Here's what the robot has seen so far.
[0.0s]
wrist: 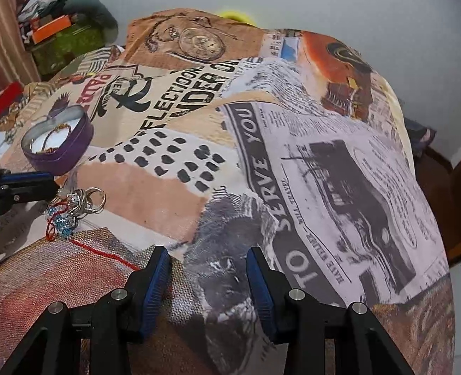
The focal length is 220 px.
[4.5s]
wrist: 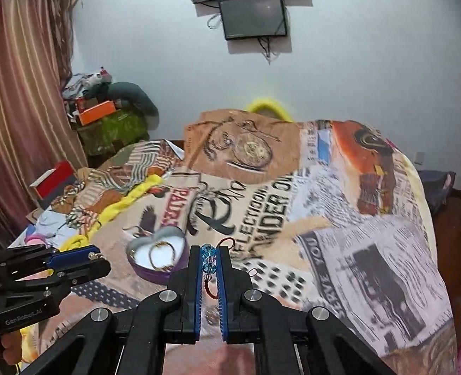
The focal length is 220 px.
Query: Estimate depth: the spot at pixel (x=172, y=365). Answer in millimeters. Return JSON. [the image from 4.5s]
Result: {"answer_mm": 152}
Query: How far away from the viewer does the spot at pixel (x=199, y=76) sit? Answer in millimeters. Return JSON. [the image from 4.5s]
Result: {"answer_mm": 1426}
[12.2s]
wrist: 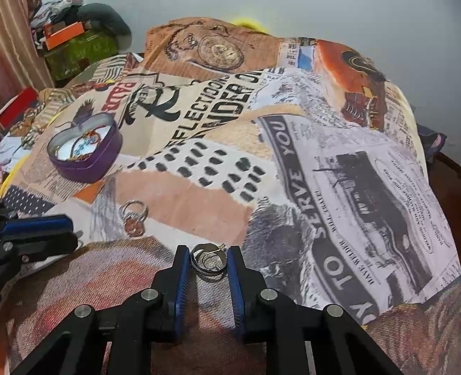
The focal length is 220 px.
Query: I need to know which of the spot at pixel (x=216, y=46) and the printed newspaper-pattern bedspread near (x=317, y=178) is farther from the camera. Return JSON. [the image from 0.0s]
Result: {"answer": "spot at pixel (x=216, y=46)"}
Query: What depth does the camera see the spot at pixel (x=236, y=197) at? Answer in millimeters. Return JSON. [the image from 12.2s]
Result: {"answer_mm": 157}
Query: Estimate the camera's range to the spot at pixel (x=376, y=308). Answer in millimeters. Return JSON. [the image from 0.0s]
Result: {"answer_mm": 104}
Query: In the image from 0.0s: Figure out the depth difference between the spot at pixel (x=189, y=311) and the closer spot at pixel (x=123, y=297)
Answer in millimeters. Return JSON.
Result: {"answer_mm": 30}
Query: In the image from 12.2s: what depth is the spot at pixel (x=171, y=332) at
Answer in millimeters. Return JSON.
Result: {"answer_mm": 60}
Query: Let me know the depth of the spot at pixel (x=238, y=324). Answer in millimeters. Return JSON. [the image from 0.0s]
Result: {"answer_mm": 95}
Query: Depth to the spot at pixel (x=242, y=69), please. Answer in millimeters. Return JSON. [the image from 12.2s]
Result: {"answer_mm": 517}
